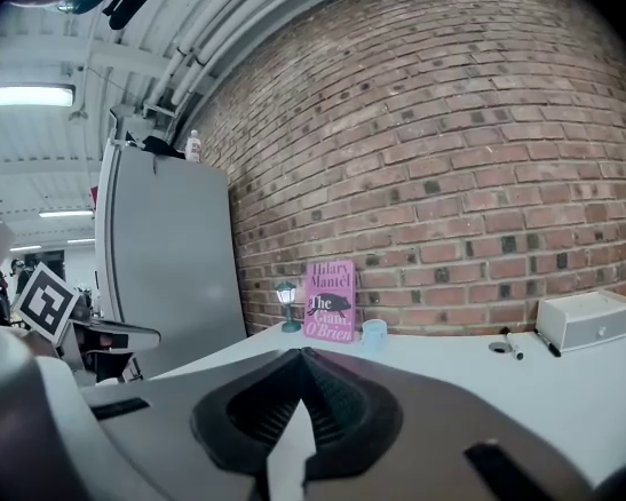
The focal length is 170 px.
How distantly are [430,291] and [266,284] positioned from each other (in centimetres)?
62.4

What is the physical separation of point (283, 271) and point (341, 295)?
0.288 meters

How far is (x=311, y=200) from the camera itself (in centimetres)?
60.4

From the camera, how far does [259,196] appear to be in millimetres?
749

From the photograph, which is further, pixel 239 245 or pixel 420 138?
pixel 239 245

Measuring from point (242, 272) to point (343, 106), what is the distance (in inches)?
33.16

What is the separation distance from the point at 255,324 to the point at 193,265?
0.420 metres

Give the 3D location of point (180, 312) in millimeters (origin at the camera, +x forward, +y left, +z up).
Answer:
(514, 493, -226)

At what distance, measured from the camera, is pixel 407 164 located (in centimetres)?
43.5

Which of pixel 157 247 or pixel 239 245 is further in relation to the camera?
pixel 239 245

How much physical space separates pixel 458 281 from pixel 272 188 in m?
0.720

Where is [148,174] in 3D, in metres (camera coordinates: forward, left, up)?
(0.460, 0.599, 0.298)

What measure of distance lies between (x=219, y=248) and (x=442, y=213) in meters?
0.813

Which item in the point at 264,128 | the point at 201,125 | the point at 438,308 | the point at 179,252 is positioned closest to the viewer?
the point at 438,308

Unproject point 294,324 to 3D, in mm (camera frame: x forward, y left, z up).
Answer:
(590, 65, -268)

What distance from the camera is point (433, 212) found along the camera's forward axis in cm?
40.9

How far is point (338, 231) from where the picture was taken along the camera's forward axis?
1.826 feet

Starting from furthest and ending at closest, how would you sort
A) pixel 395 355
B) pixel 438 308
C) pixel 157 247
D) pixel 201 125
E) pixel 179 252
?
1. pixel 201 125
2. pixel 179 252
3. pixel 157 247
4. pixel 438 308
5. pixel 395 355

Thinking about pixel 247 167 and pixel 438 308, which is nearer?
pixel 438 308

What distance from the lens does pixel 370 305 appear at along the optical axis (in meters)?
0.504

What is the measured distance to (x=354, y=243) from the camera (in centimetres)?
52.9

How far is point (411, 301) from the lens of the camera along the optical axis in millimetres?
441

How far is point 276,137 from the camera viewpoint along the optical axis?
684 mm
